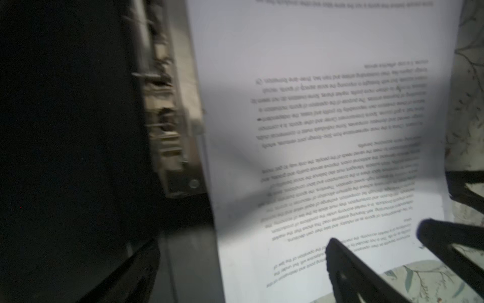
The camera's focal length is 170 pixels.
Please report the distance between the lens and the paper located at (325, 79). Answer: approx. 12.0 cm
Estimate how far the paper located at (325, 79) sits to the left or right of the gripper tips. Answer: 6.1 cm right
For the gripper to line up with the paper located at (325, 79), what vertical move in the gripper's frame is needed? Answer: 7.6 cm up
